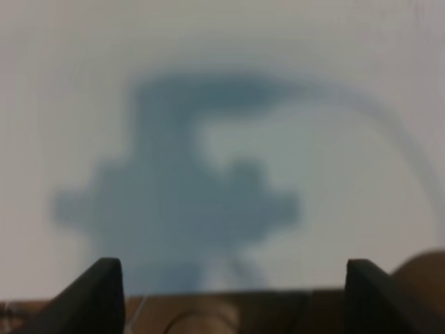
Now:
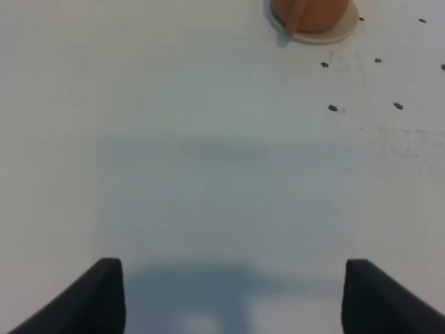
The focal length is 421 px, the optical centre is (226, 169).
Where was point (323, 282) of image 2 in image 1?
[340, 204]
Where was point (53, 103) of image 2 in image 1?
[36, 12]
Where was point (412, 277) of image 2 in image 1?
[433, 194]
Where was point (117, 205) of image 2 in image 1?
[123, 134]
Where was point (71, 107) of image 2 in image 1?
[56, 16]
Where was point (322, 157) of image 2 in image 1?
[345, 61]
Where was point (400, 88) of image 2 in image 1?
out of view
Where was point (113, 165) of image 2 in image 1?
[113, 87]
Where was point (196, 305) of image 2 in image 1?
[213, 234]
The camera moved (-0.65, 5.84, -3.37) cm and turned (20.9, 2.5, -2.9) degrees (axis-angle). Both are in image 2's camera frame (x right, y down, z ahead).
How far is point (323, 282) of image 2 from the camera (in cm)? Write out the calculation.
In image 1: (340, 204)
Lens distortion: small
With the camera's turn undone = (340, 204) rotated by (-20.9, -2.5, 2.9) degrees = (325, 376)
Shift in y = 376 − 282 = 94 px
Pixels from centre = 376 − 169 = 207 px
Depth = (focal length × move down − pixels from centre × move ahead) / shift = (421 × 5.84 − 207 × (-3.37)) / 94 = (2458.64 − (-697.59)) / 94 = 3156.23 / 94 = 33.6 cm
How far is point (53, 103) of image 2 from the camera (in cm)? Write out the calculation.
In image 1: (36, 12)
Lens distortion: small
With the camera's turn undone = (36, 12) rotated by (-20.9, -2.5, 2.9) degrees = (31, 162)
Shift in y = 162 − 103 = 59 px
Pixels from centre = 162 − 169 = -7 px
Depth = (focal length × move down − pixels from centre × move ahead) / shift = (421 × 5.84 − (-7) × (-3.37)) / 59 = (2458.64 − 23.59) / 59 = 2435.05 / 59 = 41.3 cm
